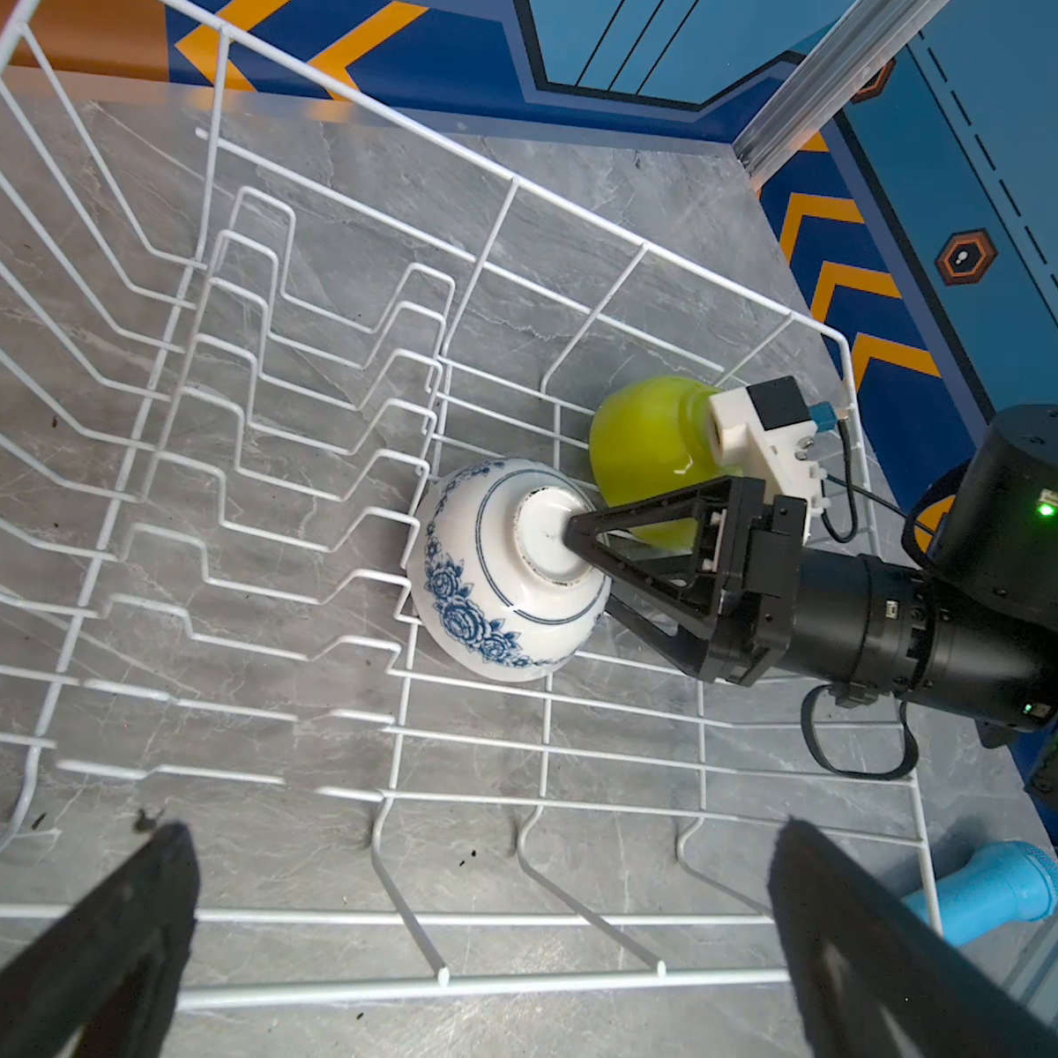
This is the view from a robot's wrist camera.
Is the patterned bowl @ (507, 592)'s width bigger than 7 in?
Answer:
Nope.
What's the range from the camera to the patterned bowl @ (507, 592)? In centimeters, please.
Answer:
Around 27.6 cm.
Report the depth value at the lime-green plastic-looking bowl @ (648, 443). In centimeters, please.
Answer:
Around 35.2 cm.
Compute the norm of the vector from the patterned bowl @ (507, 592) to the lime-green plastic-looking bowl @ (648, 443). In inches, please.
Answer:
Around 5.4 in.
